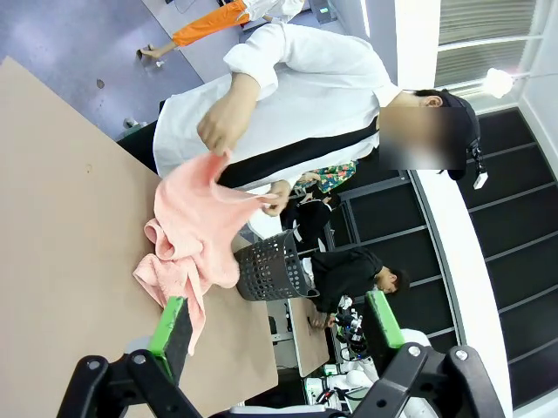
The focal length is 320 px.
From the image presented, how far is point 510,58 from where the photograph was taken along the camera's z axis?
3.279m

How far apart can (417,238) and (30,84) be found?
16.122ft

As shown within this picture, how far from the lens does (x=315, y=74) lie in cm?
78.3

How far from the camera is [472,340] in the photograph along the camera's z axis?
3.557 m

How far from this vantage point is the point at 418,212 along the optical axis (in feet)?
15.146

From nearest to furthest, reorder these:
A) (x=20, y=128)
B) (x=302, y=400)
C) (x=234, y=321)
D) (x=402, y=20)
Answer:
1. (x=20, y=128)
2. (x=234, y=321)
3. (x=302, y=400)
4. (x=402, y=20)

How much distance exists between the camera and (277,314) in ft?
8.961

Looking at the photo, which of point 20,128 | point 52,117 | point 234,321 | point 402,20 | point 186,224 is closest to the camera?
point 20,128

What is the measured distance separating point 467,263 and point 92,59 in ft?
15.997

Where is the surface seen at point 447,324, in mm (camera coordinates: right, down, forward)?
(2487, 1620, 3981)

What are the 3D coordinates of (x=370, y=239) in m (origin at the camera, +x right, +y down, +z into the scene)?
(1.458, 0.408, 4.804)

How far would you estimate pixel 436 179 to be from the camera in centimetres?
440.6

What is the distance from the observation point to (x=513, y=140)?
4.051m

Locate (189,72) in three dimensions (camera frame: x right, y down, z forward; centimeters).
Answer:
(-103.8, -166.3, 337.2)

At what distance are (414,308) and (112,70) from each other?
469.0cm

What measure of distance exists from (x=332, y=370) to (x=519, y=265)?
3.170m

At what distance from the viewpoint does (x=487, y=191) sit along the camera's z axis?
4.033 meters

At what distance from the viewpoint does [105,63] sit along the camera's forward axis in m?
1.886

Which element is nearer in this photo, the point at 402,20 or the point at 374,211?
the point at 402,20

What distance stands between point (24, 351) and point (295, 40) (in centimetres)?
84.2

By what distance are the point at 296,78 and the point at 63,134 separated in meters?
0.583

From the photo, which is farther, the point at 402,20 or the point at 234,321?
the point at 402,20
